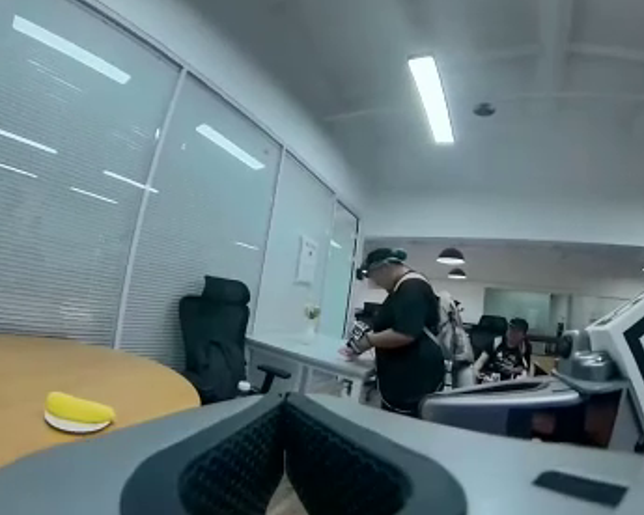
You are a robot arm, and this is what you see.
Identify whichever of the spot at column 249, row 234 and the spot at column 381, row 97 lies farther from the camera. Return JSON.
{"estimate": "spot at column 381, row 97"}
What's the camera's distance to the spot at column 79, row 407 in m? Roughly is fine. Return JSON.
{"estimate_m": 0.4}
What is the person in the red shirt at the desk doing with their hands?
The person standing at the desk is wearing a black shirt, not a red one, and has their hands at the desk.
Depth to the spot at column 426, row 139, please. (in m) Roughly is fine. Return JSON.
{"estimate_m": 3.6}
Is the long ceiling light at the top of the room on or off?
The ceiling light is on.
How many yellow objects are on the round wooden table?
There is one yellow object on the wooden table.
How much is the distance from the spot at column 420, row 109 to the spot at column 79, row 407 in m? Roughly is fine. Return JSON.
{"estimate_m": 3.8}
